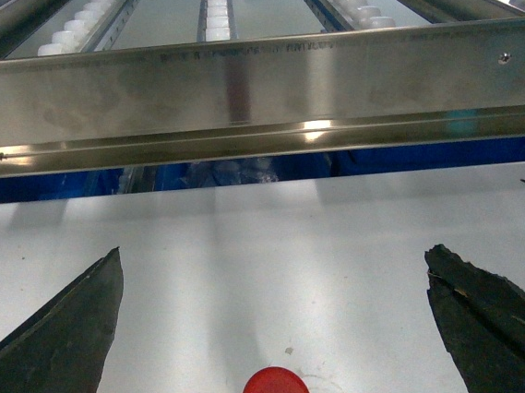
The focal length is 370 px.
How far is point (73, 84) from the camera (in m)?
0.26
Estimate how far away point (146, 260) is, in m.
0.34
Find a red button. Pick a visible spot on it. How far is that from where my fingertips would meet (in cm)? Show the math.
Where the fingertips would meet: at (271, 271), depth ≈ 10.0 cm
Red button: at (273, 382), depth ≈ 20.4 cm
Ahead = object depth − fingertip depth = 20.4 − 10.0 = 10.4 cm
Right of the fingertips ≈ 1.0 cm
Down from the fingertips ≈ 8.6 cm
Distance = √(ahead² + right² + down²) = √(10.4² + 1.0² + 8.6²) = 13.5 cm
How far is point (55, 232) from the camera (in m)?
0.37
